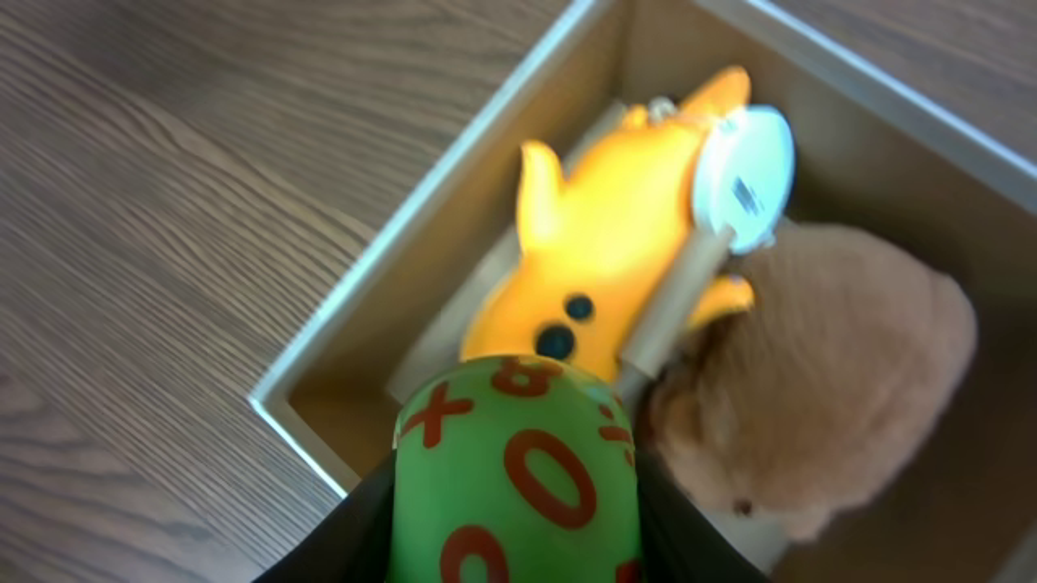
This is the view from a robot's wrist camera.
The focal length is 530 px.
Using the camera axes x right, y forward, z up, what are the x, y, z coordinates of the tan plush toy in mm? (82, 151, -33)
Locate the green ball in 3D relative to the camera. Output x, y, z in mm, where the axes are x right, y forward, z up. (0, 68, -25)
